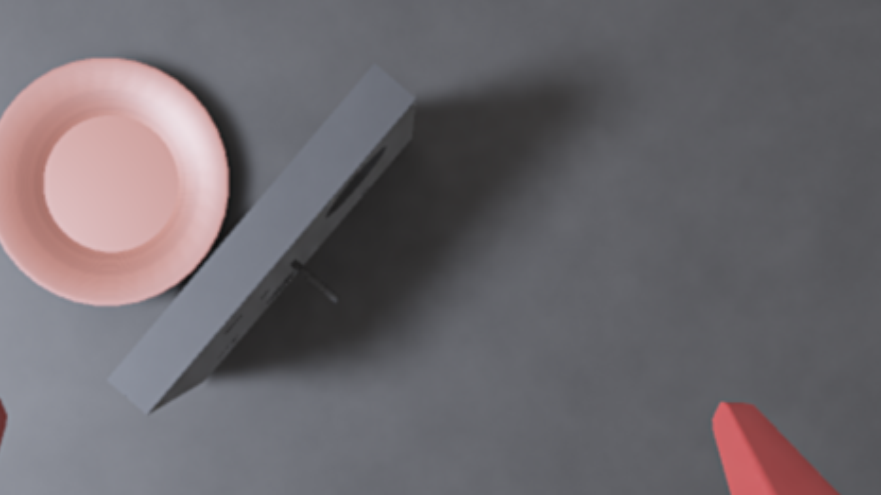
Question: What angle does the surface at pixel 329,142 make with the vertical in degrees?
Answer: 90

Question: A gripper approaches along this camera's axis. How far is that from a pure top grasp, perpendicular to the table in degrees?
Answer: 3

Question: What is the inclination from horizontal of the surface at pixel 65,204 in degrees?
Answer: 0

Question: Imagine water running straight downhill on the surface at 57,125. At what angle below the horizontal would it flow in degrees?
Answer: 25

